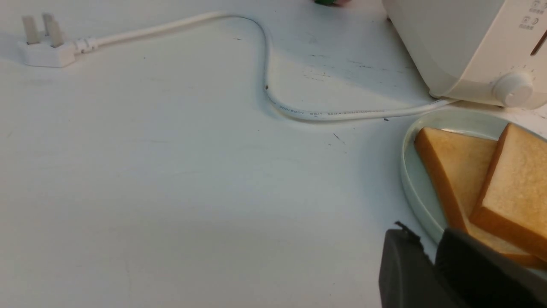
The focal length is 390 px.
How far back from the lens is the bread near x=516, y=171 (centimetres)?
29.0 cm

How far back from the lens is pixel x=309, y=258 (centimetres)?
23.7 cm

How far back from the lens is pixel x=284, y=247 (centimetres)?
23.8 cm

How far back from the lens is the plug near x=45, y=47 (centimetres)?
30.4 cm

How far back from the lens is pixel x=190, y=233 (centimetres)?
23.0 cm

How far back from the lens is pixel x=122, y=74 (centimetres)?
31.8 cm

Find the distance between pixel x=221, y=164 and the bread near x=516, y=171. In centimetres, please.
21.9 cm

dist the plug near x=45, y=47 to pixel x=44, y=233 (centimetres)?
16.8 cm

